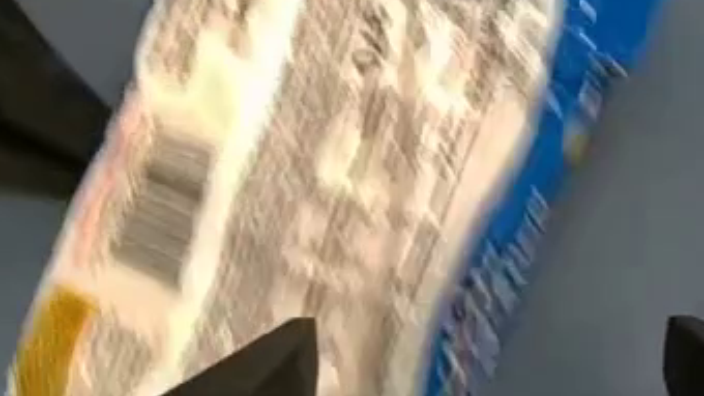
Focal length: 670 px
- nearer the camera? the point at (187, 13) or the point at (309, 162)
- the point at (309, 162)
- What's the depth to the packet near (344, 243)? [meters] Roughly is fine.
- about 0.12 m
- Looking at this photo, is the point at (272, 365) farther from the camera than the point at (17, 256)?
- no
- Is the point at (160, 42) or is the point at (257, 193) the farther one from the camera?
- the point at (160, 42)
- Estimate the camera's range to the point at (630, 247). [meters] Roughly is fine.
- about 0.12 m
- How much is the distance from the packet near (344, 243) to the point at (272, 365)? [meters] Roughly is fine.
- about 0.04 m
